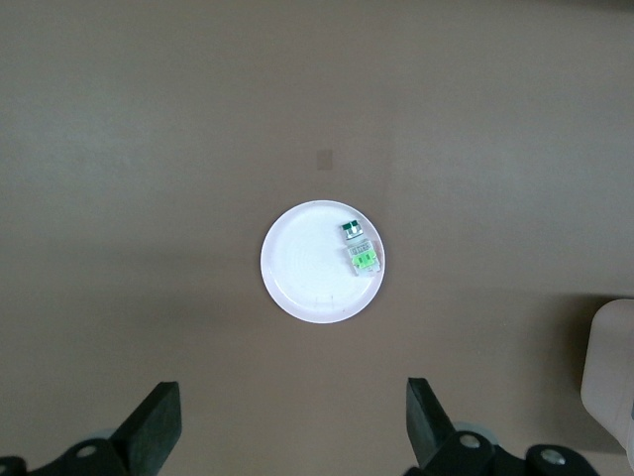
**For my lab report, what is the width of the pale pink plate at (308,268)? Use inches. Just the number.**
7.3

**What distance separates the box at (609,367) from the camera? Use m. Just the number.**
0.534

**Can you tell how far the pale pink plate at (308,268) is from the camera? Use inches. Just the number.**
23.0

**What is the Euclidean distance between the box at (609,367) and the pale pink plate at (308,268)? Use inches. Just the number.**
17.6

